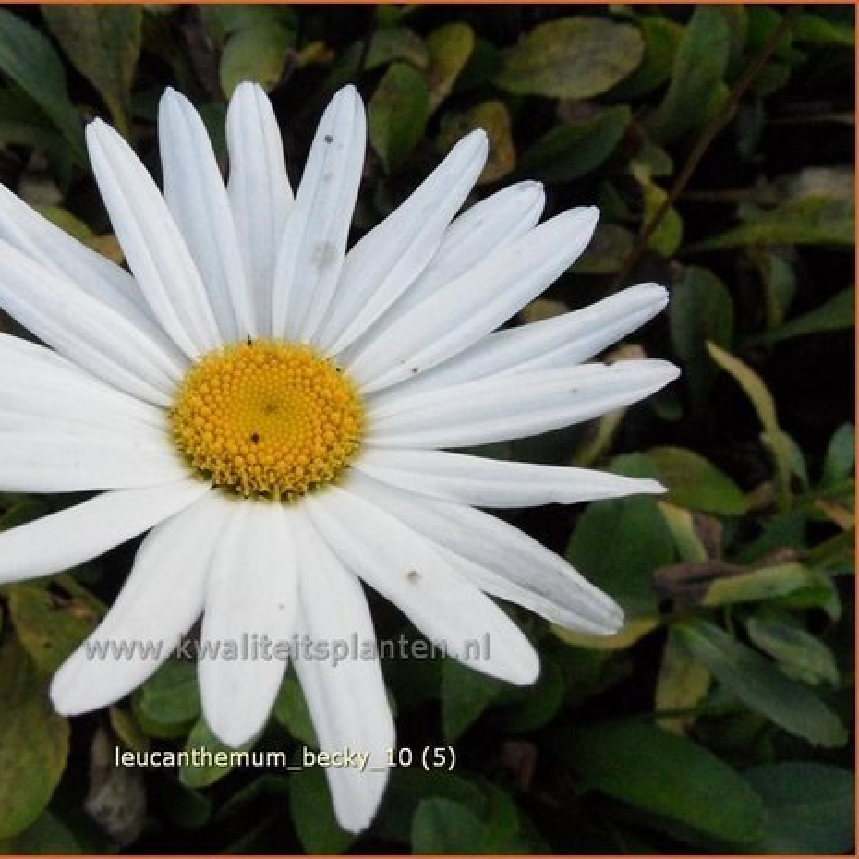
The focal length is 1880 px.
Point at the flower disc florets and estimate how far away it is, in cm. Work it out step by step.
Location: (266, 418)
Edges: (172, 411), (361, 425)
Size in the image = √((361 − 172)² + (425 − 411)²) = 190 px
Actual size ≈ 2.2 cm
Depth = focal length × actual size ÷ size in the image = 1880 × 2.2 ÷ 190 = 21.8 cm
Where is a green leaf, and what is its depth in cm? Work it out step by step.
Location: (662, 776)
Edges: (553, 734), (763, 821)
Size in the image = √((763 − 553)² + (821 − 734)²) = 227 px
Actual size ≈ 3.1 cm
Depth = focal length × actual size ÷ size in the image = 1880 × 3.1 ÷ 227 = 25.7 cm
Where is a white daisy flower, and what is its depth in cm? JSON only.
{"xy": [263, 416], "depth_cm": 21.5}
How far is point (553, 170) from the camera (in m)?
0.296
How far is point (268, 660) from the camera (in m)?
0.182
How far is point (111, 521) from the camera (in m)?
0.192
